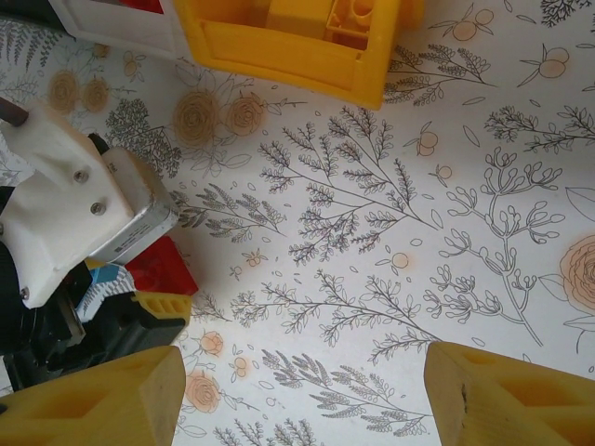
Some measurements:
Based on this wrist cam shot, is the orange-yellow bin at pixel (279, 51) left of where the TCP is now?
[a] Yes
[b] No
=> [a] Yes
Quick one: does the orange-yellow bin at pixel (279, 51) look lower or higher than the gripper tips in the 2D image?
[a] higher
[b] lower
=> [a] higher
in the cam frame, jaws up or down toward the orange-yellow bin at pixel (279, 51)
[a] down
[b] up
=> [b] up
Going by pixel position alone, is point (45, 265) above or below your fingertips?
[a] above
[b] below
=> [a] above
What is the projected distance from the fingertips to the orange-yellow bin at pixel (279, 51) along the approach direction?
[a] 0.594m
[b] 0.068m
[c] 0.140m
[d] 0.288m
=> [c] 0.140m
